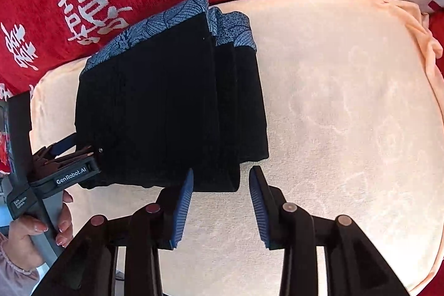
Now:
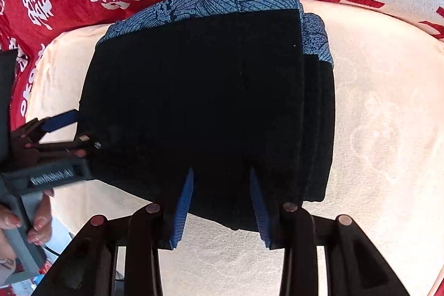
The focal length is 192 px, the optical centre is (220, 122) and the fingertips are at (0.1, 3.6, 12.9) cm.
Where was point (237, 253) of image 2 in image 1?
[213, 223]
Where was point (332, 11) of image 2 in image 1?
[258, 3]
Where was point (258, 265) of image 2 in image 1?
[234, 232]
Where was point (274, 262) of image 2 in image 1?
[247, 227]
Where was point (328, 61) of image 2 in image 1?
[248, 45]
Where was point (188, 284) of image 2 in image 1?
[183, 265]
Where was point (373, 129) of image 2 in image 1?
[311, 92]
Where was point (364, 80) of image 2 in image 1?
[294, 52]
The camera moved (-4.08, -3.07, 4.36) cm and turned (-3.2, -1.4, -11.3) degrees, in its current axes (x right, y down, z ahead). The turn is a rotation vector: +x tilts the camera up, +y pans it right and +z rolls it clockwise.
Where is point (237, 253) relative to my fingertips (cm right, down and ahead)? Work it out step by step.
In image 1: (213, 223)
Lens distortion: too large to triangulate
Estimated depth: about 16.0 cm
Right of the camera: about 1.7 cm
Down from the camera: about 13.1 cm
From the fingertips = (right, down, depth) - fingertips = (1.7, 13.1, 16.0) - (0.1, 3.6, 12.9) = (1.6, 9.5, 3.1) cm
Between the fingers? no
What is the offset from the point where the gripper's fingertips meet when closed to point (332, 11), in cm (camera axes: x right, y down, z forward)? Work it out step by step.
In image 1: (258, 3)
Lens distortion: too large to triangulate
Estimated depth: about 16.2 cm
Right of the camera: about 12.6 cm
Down from the camera: about -12.6 cm
From the fingertips = (right, down, depth) - fingertips = (12.6, -12.6, 16.2) - (0.1, 3.6, 12.9) = (12.5, -16.2, 3.3) cm
Between the fingers? no
